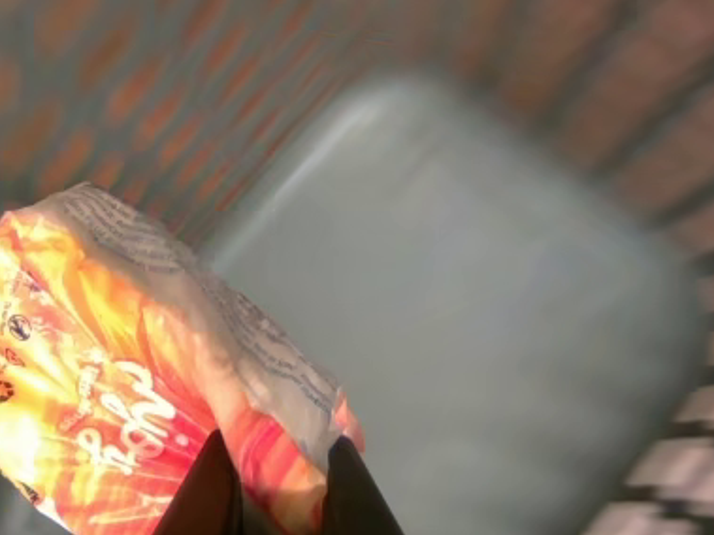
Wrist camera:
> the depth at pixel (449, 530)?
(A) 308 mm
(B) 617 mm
(A) 308 mm
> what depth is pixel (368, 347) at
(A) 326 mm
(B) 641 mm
(A) 326 mm
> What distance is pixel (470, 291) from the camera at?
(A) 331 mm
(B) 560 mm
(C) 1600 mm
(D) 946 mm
(A) 331 mm
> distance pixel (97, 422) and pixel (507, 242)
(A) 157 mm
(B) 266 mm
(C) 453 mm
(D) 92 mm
(B) 266 mm
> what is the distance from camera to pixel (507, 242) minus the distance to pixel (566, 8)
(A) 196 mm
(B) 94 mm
(B) 94 mm
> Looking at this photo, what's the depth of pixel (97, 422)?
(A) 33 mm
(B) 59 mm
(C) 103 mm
(C) 103 mm
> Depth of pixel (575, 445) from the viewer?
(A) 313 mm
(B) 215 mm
(A) 313 mm
